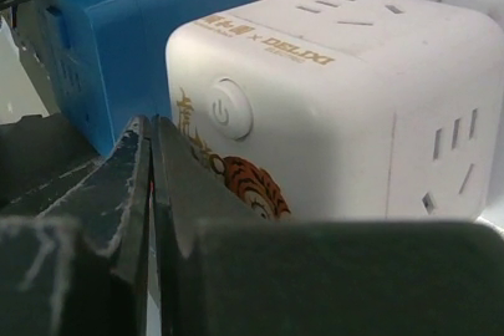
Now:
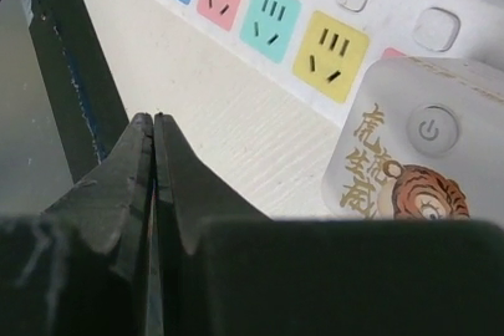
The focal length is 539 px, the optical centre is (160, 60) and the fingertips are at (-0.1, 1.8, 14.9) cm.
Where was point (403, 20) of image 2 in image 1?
out of view
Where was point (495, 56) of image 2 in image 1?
out of view
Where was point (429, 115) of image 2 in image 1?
[220, 91]
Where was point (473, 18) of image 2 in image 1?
out of view
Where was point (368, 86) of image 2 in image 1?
[171, 68]
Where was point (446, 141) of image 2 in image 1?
[243, 121]
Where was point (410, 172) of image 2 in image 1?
[230, 165]
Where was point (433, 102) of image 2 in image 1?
[222, 74]
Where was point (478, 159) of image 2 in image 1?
[277, 137]
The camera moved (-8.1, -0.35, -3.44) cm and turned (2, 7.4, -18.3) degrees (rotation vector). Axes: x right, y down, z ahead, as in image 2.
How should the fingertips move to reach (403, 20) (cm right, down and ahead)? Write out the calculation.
Match in image 1: out of view, so can't triangulate
Depth by eye ≈ 21.7 cm
Right of the camera = (x - centre x) · depth / focal length = (403 - 160) · 21.7 / 539 = 9.8 cm
Down from the camera = (y - centre y) · depth / focal length = (20 - 60) · 21.7 / 539 = -1.6 cm
Offset = (right, down, depth) - fingertips = (9.8, -1.6, 21.7) - (-0.1, 1.8, 14.9) = (9.9, -3.4, 6.8) cm
Between the fingers? no
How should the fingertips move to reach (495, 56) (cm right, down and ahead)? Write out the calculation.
Match in image 1: out of view, so can't triangulate
Depth by eye ≈ 19.0 cm
Right of the camera = (x - centre x) · depth / focal length = (495 - 160) · 19.0 / 539 = 11.8 cm
Down from the camera = (y - centre y) · depth / focal length = (56 - 60) · 19.0 / 539 = -0.1 cm
Offset = (right, down, depth) - fingertips = (11.8, -0.1, 19.0) - (-0.1, 1.8, 14.9) = (11.9, -1.9, 4.1) cm
Between the fingers? no
